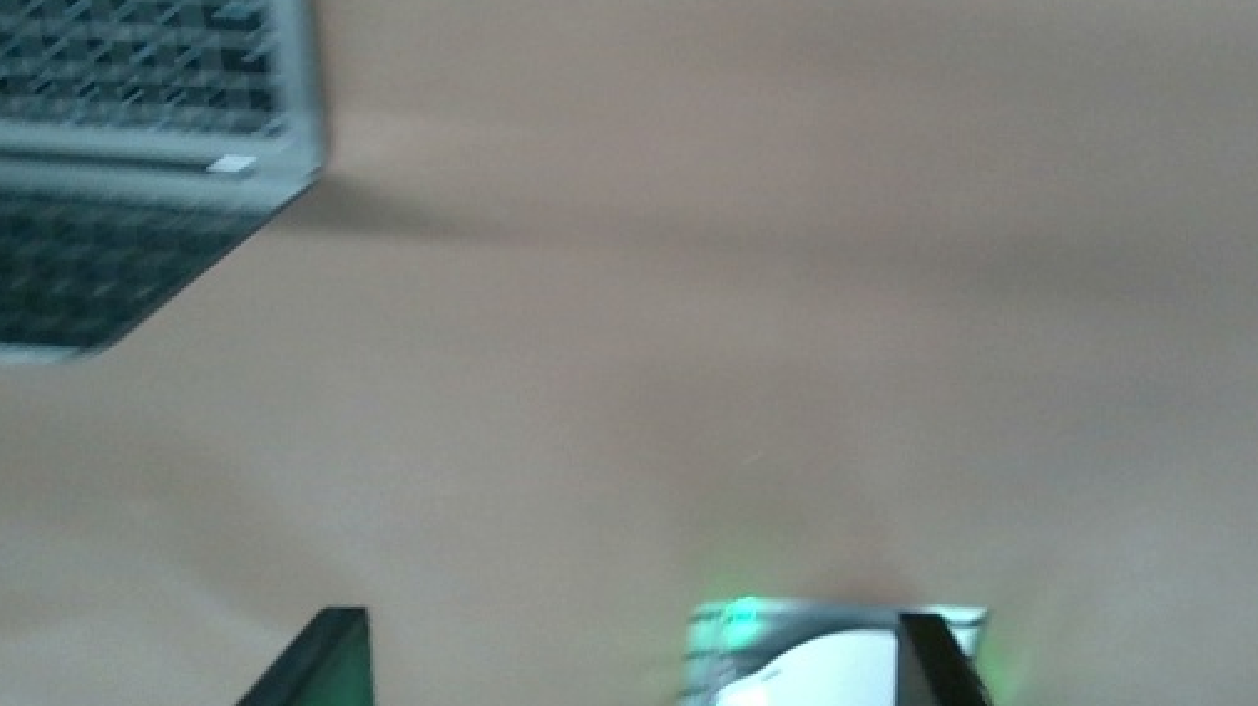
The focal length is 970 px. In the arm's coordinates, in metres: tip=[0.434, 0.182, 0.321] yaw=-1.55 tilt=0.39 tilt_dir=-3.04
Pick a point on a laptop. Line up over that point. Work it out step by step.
Laptop: at (115, 113)
Going straight down, the gripper lands at: (648, 77)
Offset right in the image ≈ -0.244 m
Offset up in the image ≈ -0.007 m
Image right, in the arm's axes = (cos(yaw), sin(yaw)) = (cos(-1.55), sin(-1.55)) = (0.021, -1.000)
Image up, in the arm's axes = (-sin(yaw), cos(yaw)) = (1.000, 0.021)
Move = offset right · image right + offset up · image up = -0.244 · (0.021, -1.000) + (-0.007) · (1.000, 0.021) = (-0.012, 0.244) m
New position = tip + move = (0.434, 0.182) + (-0.012, 0.244) = (0.422, 0.426) m
Length of the move = √((-0.012)² + 0.244²) = 0.244 m
Lined up to begin with (within 0.02 m)? 0.244 ≥ 0.02, so no
